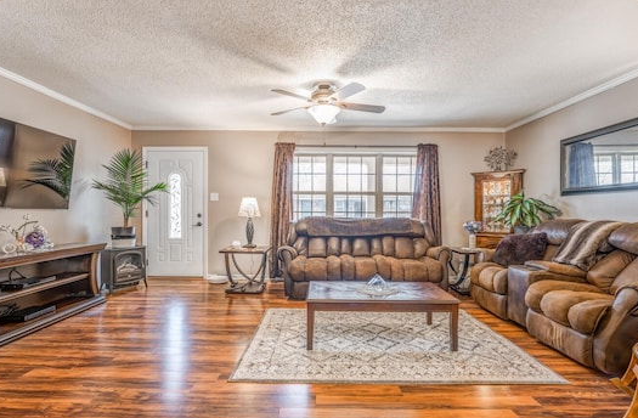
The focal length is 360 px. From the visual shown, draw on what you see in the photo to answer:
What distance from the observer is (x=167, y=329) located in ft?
10.8

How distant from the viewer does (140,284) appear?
17.2ft

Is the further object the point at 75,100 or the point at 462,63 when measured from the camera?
the point at 75,100

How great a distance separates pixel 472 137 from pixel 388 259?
2582mm

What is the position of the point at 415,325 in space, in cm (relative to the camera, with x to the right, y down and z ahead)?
(91, 111, 342)

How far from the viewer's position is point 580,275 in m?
3.19

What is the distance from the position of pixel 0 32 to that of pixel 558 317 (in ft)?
15.3

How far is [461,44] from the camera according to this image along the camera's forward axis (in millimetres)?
2862

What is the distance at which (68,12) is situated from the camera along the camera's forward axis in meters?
2.41

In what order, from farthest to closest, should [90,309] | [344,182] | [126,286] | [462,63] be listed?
[344,182] → [126,286] → [90,309] → [462,63]

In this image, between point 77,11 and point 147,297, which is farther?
point 147,297

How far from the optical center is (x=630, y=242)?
3.01 metres

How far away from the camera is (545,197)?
4.77m

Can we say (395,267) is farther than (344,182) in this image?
No

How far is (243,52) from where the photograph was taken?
302 centimetres

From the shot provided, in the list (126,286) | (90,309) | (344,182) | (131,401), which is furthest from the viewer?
(344,182)

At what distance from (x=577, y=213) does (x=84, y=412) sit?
16.2ft

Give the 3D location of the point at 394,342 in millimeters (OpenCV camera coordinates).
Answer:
(625, 1105, 2979)

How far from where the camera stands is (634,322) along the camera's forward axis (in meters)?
2.26

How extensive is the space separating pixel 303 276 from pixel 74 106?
351cm

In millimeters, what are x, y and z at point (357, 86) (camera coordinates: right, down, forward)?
(348, -1090, 3245)

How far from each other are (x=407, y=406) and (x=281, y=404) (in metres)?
0.71

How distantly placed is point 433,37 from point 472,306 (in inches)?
116
